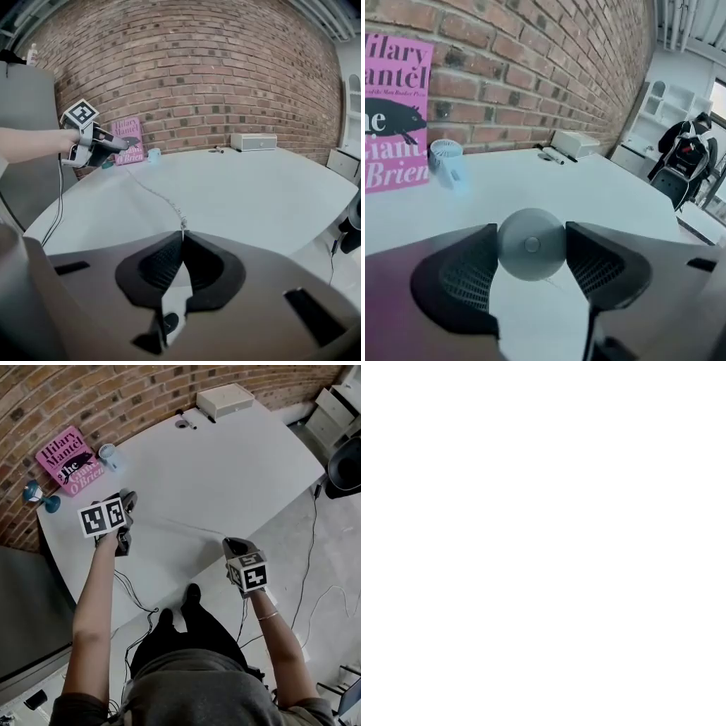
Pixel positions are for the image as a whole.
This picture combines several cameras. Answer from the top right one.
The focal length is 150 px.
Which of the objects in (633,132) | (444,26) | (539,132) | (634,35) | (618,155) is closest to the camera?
(444,26)

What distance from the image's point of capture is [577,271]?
0.090 meters

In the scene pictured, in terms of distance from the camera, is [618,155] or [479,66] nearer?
[479,66]

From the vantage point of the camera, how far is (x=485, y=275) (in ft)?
0.249

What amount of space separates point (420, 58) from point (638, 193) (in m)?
0.757

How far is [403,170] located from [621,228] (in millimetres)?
452

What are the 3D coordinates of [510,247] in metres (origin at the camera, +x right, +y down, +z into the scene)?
(-0.021, 0.044, 0.092)

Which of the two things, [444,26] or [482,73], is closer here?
[444,26]

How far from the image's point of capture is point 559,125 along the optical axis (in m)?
0.647

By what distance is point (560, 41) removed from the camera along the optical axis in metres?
0.343

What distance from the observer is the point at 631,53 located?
0.847 metres

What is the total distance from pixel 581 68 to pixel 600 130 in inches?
31.82

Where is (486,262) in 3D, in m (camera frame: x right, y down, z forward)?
(-0.033, 0.049, 0.079)

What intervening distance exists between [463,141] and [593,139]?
2.154ft

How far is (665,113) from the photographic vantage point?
5.890ft

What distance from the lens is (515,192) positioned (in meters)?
0.309

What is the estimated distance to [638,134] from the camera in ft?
7.017
